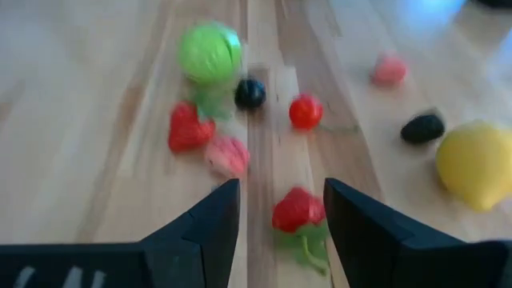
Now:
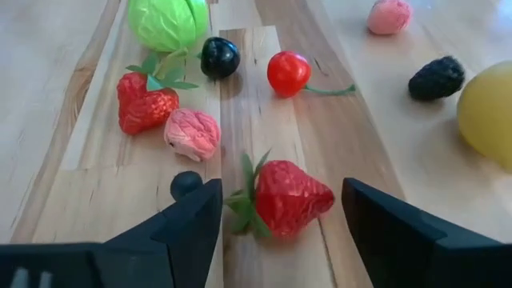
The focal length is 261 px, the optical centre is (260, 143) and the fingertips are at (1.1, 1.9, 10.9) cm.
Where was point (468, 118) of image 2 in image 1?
[444, 161]
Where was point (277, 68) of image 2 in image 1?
[297, 108]
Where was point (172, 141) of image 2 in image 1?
[212, 160]
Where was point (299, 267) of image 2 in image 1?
[305, 278]
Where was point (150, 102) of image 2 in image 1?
[196, 128]
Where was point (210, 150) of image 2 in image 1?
[241, 170]
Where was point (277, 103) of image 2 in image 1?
[293, 134]
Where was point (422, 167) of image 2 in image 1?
[406, 198]
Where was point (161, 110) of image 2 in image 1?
[204, 135]
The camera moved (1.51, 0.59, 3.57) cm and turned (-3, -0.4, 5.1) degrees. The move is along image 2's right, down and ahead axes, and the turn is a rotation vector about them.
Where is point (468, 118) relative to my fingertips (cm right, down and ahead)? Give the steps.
Same point in image 1: (444, 161)
Lens distortion: small
With the camera's turn undone = (444, 161) rotated by (3, 0.4, -5.1) degrees = (447, 131)
Disparity in x = 447 − 468 = -21 px
Pixels from centre = 447 − 260 = 187 px
Depth = (focal length × move right − pixels from centre × move ahead) / disparity = (261 × 1.51 − 187 × 3.57) / (-21) = (394.11 − 667.59) / (-21) = -273.48 / (-21) = 13.0 cm
Right of the camera ≈ 10.5 cm
Down from the camera ≈ -1.3 cm
Offset = (right, down, depth) − fingertips = (10.5, -1.3, 13.0) − (1.1, 1.9, 10.9) = (9.4, -3.2, 2.1) cm
Between the fingers? no
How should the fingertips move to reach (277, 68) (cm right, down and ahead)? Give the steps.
Same point in image 1: (297, 108)
Lens distortion: small
With the camera's turn undone = (297, 108) rotated by (3, 0.4, -5.1) degrees = (295, 91)
Disparity in y = 91 − 68 = 23 px
Pixels from centre = 91 − 143 = -52 px
Depth = (focal length × move down − pixels from centre × move ahead) / disparity = (261 × 0.59 − (-52) × 3.57) / 23 = (153.99 − (-185.64)) / 23 = 339.63 / 23 = 14.8 cm
Right of the camera = (x − centre x) × depth / focal length = (277 − 260) × 14.8 / 261 = 1.0 cm
Down from the camera = (y − centre y) × depth / focal length = (68 − 143) × 14.8 / 261 = -4.3 cm
Offset = (right, down, depth) − fingertips = (1.0, -4.3, 14.8) − (1.1, 1.9, 10.9) = (-0.1, -6.2, 3.9) cm
Between the fingers? no
